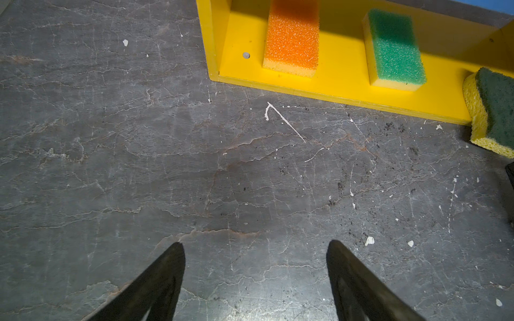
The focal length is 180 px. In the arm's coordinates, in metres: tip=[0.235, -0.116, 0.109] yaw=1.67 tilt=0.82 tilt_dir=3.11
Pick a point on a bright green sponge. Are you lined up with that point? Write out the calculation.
Bright green sponge: pixel (393, 56)
Where the gripper would land if lowered straight down: (242, 238)
Offset right in the image ≈ 0.200 m
Offset up in the image ≈ 0.211 m
Image right, in the arm's axes = (cos(yaw), sin(yaw)) = (cos(1.67), sin(1.67)) = (-0.099, 0.995)
Image up, in the arm's axes = (-sin(yaw), cos(yaw)) = (-0.995, -0.099)
Move = offset right · image right + offset up · image up = 0.200 · (-0.099, 0.995) + 0.211 · (-0.995, -0.099) = (-0.230, 0.178) m
Target = tip + move = (0.235, -0.116) + (-0.230, 0.178) = (0.005, 0.062) m
Length of the move = √((-0.230)² + 0.178²) = 0.291 m
Lined up (within 0.02 m)? 0.291 ≥ 0.02, so no
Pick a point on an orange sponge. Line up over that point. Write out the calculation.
Orange sponge: pixel (291, 50)
Where the gripper would land if lowered straight down: (242, 238)
Offset right in the image ≈ 0.057 m
Offset up in the image ≈ 0.206 m
Image right, in the arm's axes = (cos(yaw), sin(yaw)) = (cos(1.67), sin(1.67)) = (-0.099, 0.995)
Image up, in the arm's axes = (-sin(yaw), cos(yaw)) = (-0.995, -0.099)
Move = offset right · image right + offset up · image up = 0.057 · (-0.099, 0.995) + 0.206 · (-0.995, -0.099) = (-0.211, 0.036) m
Target = tip + move = (0.235, -0.116) + (-0.211, 0.036) = (0.024, -0.080) m
Length of the move = √((-0.211)² + 0.036²) = 0.214 m
Lined up already (within 0.02 m)? 0.214 ≥ 0.02, so no
